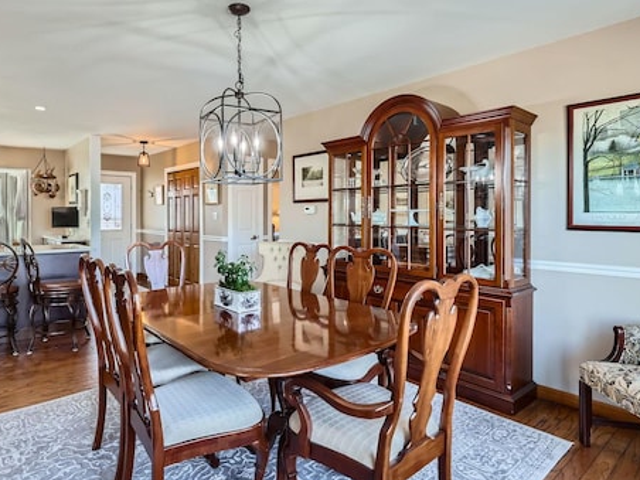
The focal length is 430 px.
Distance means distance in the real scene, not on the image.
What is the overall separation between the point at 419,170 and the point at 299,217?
5.80 ft

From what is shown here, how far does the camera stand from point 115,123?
204 inches

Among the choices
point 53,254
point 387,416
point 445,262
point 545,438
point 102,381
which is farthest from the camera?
point 53,254

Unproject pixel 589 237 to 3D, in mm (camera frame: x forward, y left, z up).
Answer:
(3032, -1745, 23)

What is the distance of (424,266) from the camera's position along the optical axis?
345 centimetres

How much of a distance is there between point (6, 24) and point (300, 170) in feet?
10.0

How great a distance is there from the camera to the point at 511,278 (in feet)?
9.96

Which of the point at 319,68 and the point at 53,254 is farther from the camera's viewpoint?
the point at 53,254

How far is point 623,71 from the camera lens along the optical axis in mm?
2867

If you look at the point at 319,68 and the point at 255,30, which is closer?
the point at 255,30

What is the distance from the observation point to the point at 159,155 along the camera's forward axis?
758 centimetres

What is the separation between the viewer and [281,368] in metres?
1.51

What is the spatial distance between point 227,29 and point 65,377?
2.88 m

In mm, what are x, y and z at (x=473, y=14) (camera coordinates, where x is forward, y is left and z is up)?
(2637, -895, 1335)

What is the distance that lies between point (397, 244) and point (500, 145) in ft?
3.61

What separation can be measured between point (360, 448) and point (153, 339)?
166 centimetres

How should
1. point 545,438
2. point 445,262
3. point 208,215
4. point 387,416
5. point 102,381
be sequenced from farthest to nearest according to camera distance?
point 208,215, point 445,262, point 545,438, point 102,381, point 387,416

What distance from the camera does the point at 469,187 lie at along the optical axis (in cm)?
328

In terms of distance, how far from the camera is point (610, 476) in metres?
2.33

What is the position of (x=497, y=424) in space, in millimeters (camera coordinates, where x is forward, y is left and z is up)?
(2822, -1080, -1134)

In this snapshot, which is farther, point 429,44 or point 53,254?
point 53,254

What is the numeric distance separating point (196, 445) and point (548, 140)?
9.71 ft

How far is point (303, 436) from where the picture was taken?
1.62m
